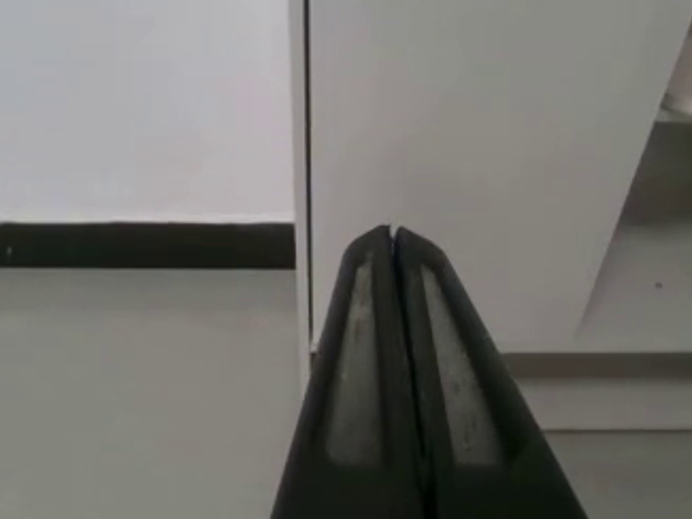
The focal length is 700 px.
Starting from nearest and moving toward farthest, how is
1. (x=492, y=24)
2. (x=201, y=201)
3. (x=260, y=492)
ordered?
(x=492, y=24) → (x=260, y=492) → (x=201, y=201)

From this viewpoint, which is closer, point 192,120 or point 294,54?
point 294,54

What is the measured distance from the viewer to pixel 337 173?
450 millimetres

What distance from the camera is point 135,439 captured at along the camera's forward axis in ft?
2.096

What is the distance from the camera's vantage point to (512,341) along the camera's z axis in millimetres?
564

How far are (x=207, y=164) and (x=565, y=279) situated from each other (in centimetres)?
38.8

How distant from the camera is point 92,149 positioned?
708 millimetres

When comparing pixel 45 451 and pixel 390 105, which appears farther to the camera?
pixel 45 451

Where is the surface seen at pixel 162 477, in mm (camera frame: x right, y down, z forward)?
(-166, 197, 612)

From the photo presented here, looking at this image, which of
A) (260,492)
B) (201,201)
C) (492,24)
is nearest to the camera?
(492,24)

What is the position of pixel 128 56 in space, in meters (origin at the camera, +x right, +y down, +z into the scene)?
(-0.205, -0.190, 0.649)

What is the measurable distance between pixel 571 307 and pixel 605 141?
0.149 m

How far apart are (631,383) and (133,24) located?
0.585 m

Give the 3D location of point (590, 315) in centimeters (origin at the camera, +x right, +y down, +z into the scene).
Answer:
(20.9, 4.9, 59.5)

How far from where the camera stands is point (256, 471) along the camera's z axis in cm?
62.1

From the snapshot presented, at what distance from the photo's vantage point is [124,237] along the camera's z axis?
2.519 ft

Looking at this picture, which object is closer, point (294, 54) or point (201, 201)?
point (294, 54)

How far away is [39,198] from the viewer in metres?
0.741

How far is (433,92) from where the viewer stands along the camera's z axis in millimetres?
418

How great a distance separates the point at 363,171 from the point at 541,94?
119mm

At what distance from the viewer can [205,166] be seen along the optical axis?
728 mm

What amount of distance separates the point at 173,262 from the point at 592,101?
51.4cm

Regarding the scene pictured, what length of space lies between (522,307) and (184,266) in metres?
0.412
